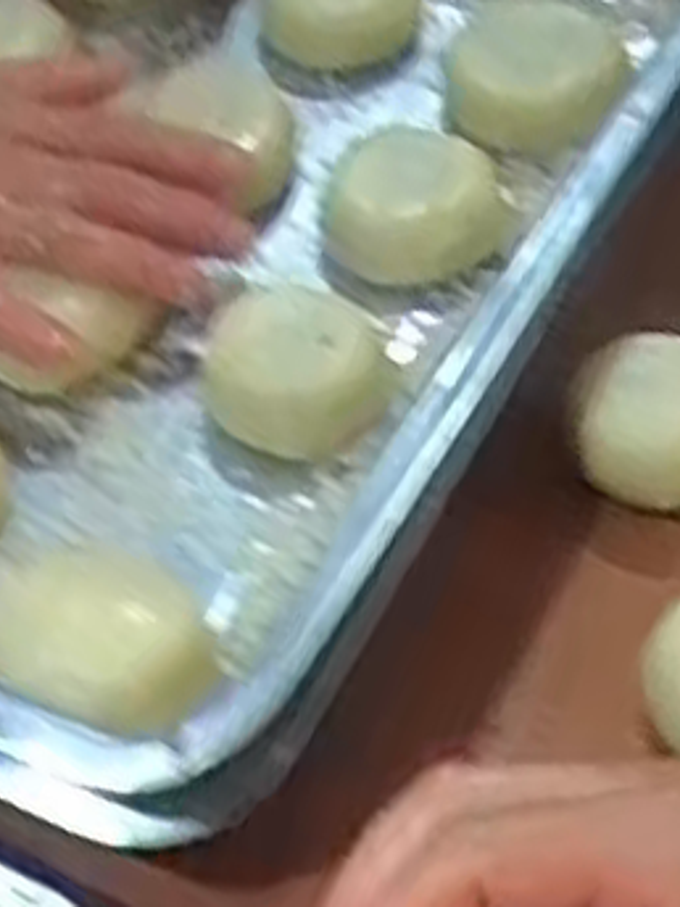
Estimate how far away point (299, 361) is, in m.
0.49
